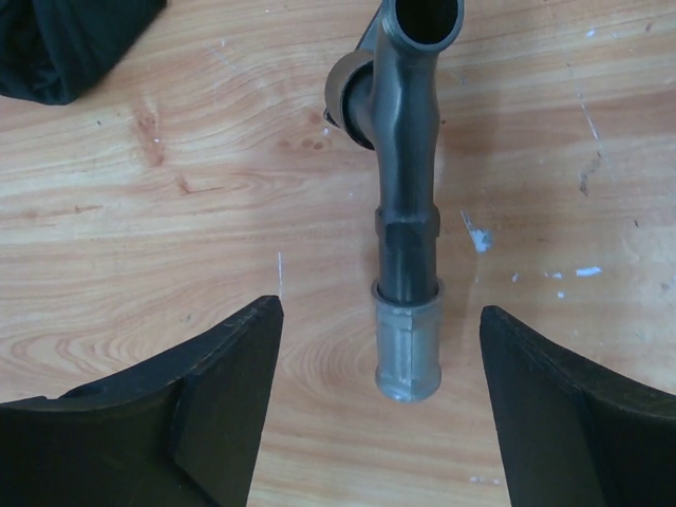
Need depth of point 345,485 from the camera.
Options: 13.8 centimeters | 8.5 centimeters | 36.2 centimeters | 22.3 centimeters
22.3 centimeters
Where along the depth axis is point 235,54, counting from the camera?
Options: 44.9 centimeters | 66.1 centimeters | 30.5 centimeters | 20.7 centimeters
20.7 centimeters
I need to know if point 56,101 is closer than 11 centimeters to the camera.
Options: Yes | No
No
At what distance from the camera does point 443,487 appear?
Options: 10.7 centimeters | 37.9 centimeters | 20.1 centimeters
20.1 centimeters
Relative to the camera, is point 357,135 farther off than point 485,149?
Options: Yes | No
No
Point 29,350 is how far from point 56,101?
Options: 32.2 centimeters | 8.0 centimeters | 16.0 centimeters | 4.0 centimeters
16.0 centimeters
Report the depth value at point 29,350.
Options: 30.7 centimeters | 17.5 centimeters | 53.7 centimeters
30.7 centimeters
